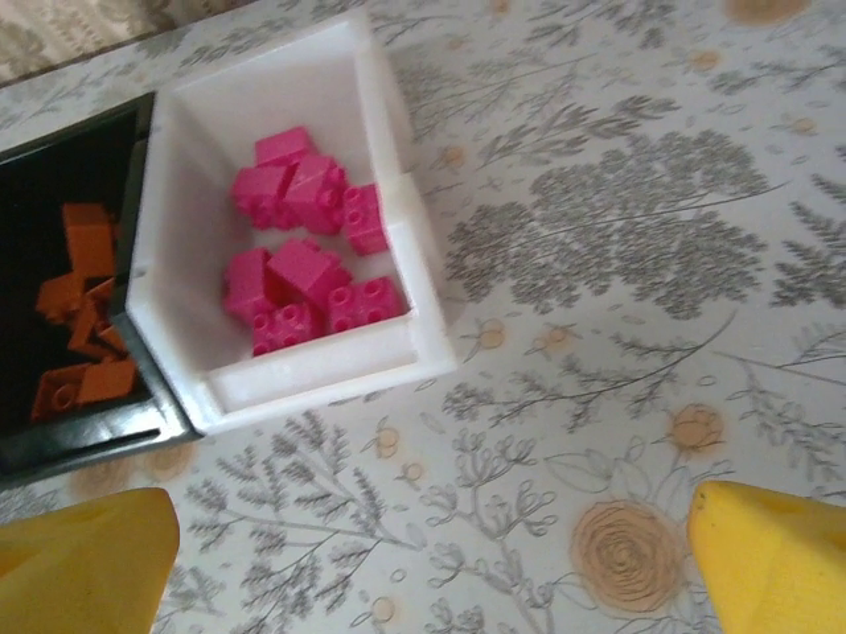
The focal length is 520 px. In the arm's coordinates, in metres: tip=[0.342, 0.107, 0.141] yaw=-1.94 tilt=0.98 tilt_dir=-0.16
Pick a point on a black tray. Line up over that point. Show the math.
Black tray: at (79, 443)
Going straight down, the gripper lands at: (527, 560)
Error right in the picture ≈ -0.195 m
Error up in the picture ≈ 0.053 m
Picture right, in the arm's axes = (cos(yaw), sin(yaw)) = (cos(-1.94), sin(-1.94)) = (-0.361, -0.933)
Picture up, in the arm's axes = (-sin(yaw), cos(yaw)) = (0.933, -0.361)
Move = error right × picture right + error up × picture up = -0.195 × (-0.361, -0.933) + 0.053 × (0.933, -0.361) = (0.120, 0.163) m
Goal = tip + move = (0.342, 0.107) + (0.120, 0.163) = (0.462, 0.270) m
Length of the move = √(0.120² + 0.163²) = 0.202 m
Lined up to begin with (within 0.02 m)? 0.202 ≥ 0.02, so no
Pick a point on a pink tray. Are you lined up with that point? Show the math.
Pink tray: at (332, 377)
Going straight down, the gripper lands at: (527, 560)
Error right in the picture ≈ -0.068 m
Error up in the picture ≈ 0.069 m
Picture right, in the arm's axes = (cos(yaw), sin(yaw)) = (cos(-1.94), sin(-1.94)) = (-0.361, -0.933)
Picture up, in the arm's axes = (-sin(yaw), cos(yaw)) = (0.933, -0.361)
Move = error right × picture right + error up × picture up = -0.068 × (-0.361, -0.933) + 0.069 × (0.933, -0.361) = (0.089, 0.039) m
Goal = tip + move = (0.342, 0.107) + (0.089, 0.039) = (0.431, 0.146) m
Length of the move = √(0.089² + 0.039²) = 0.097 m
Lined up (within 0.02 m)? 0.097 ≥ 0.02, so no
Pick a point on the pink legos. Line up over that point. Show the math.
Pink legos: at (306, 252)
Going straight down, the gripper lands at: (527, 560)
Error right in the picture ≈ -0.089 m
Error up in the picture ≈ 0.138 m
Picture right, in the arm's axes = (cos(yaw), sin(yaw)) = (cos(-1.94), sin(-1.94)) = (-0.361, -0.933)
Picture up, in the arm's axes = (-sin(yaw), cos(yaw)) = (0.933, -0.361)
Move = error right × picture right + error up × picture up = -0.089 × (-0.361, -0.933) + 0.138 × (0.933, -0.361) = (0.161, 0.033) m
Goal = tip + move = (0.342, 0.107) + (0.161, 0.033) = (0.503, 0.140) m
Length of the move = √(0.161² + 0.033²) = 0.164 m
Lined up to begin with (within 0.02 m)? 0.164 ≥ 0.02, so no
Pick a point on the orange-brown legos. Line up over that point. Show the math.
Orange-brown legos: at (79, 318)
Going straight down, the gripper lands at: (527, 560)
Error right in the picture ≈ -0.225 m
Error up in the picture ≈ 0.124 m
Picture right, in the arm's axes = (cos(yaw), sin(yaw)) = (cos(-1.94), sin(-1.94)) = (-0.361, -0.933)
Picture up, in the arm's axes = (-sin(yaw), cos(yaw)) = (0.933, -0.361)
Move = error right × picture right + error up × picture up = -0.225 × (-0.361, -0.933) + 0.124 × (0.933, -0.361) = (0.197, 0.165) m
Goal = tip + move = (0.342, 0.107) + (0.197, 0.165) = (0.539, 0.272) m
Length of the move = √(0.197² + 0.165²) = 0.257 m
Lined up to begin with (within 0.02 m)? 0.257 ≥ 0.02, so no
